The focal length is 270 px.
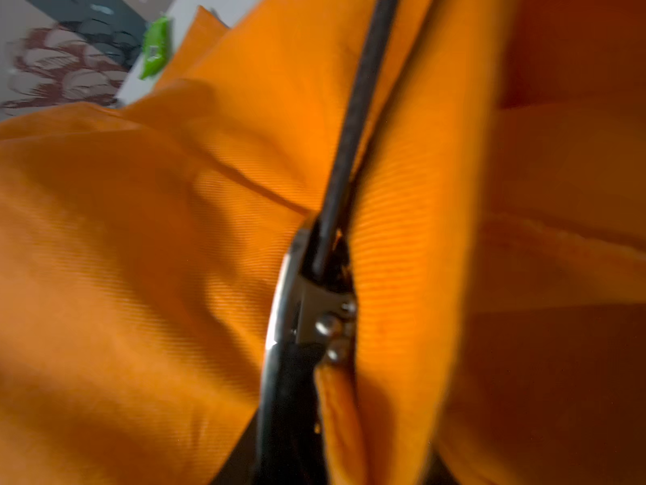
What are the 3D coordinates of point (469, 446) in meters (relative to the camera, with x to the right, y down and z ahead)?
(0.050, 0.065, 0.091)

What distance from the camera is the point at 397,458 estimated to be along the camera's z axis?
61 millimetres

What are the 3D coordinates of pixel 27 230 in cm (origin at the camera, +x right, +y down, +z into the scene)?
(-9.6, -0.4, 9.2)

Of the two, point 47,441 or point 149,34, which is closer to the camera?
point 47,441

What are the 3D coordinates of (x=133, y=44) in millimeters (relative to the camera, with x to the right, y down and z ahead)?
(-339, -332, 498)

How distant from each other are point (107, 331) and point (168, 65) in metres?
0.441

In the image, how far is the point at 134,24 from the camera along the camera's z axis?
1.580ft

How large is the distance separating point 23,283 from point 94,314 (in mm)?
26

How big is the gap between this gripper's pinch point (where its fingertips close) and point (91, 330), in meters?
0.087

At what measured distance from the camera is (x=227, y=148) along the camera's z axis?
11.5 cm

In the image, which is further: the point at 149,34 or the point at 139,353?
the point at 149,34

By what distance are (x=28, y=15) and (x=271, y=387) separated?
644 mm

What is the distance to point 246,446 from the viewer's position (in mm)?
70

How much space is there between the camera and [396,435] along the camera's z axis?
0.205 feet

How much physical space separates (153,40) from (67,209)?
45.3 centimetres

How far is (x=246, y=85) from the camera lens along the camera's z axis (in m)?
0.115

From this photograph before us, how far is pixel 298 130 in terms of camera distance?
0.104 metres

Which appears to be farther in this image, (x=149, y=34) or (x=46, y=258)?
(x=149, y=34)

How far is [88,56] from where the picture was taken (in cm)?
47.7

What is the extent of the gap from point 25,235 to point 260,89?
93 mm

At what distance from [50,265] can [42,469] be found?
0.190 ft

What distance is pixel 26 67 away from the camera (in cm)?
44.7

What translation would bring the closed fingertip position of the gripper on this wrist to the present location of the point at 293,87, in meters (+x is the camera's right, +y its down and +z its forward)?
(-0.015, -0.103, 0.004)
